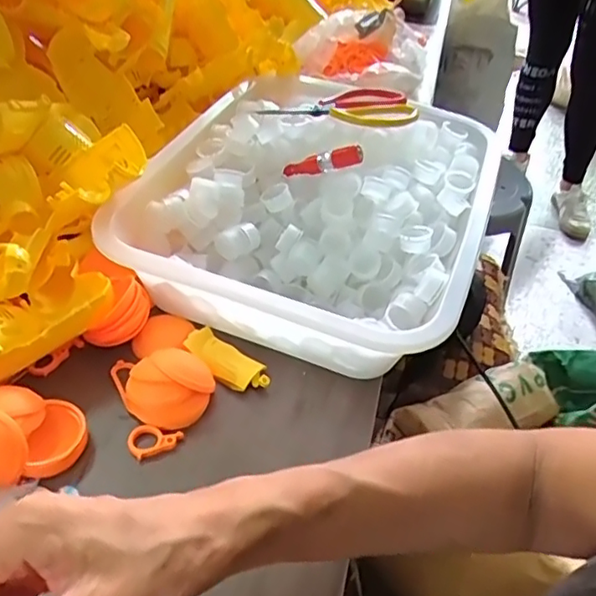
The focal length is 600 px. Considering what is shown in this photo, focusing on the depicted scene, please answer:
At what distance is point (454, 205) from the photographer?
0.548 meters

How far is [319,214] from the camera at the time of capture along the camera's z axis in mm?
557

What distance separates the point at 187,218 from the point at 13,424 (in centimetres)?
22.2

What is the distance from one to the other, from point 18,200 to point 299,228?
0.245 metres

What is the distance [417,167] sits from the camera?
1.879ft

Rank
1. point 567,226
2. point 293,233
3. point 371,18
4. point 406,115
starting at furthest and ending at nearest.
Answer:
point 567,226
point 371,18
point 406,115
point 293,233

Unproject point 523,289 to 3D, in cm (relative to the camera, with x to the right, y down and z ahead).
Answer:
(60.4, -2.4, 160.9)

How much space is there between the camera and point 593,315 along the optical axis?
1.595 meters

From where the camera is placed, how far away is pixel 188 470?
17.22 inches

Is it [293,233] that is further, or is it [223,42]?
[223,42]

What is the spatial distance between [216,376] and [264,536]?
0.227 meters

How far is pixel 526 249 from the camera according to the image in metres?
1.725

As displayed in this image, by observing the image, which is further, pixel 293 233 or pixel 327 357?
pixel 293 233

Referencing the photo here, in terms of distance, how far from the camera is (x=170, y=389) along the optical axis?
43.7cm

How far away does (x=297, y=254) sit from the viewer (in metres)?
0.541

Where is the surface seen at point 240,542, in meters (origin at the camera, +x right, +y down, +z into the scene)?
(-0.024, 0.103, 0.254)

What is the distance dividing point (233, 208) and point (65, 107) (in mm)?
175

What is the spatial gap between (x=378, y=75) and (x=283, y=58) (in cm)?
20.3

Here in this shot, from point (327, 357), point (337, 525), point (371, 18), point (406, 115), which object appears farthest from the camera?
point (371, 18)

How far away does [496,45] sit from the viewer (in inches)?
53.20

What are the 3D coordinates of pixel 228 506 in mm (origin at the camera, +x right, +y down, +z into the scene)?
(-30, 91, 262)

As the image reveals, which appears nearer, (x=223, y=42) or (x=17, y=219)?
(x=17, y=219)

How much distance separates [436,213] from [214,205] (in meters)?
0.200
